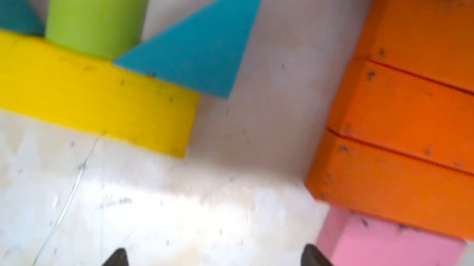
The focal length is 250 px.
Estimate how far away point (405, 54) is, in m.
0.095
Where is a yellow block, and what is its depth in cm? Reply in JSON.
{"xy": [27, 76], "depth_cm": 9.4}
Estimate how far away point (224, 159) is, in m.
0.118
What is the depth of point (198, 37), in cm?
7.8
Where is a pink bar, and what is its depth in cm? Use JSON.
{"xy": [379, 250], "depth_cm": 11.5}
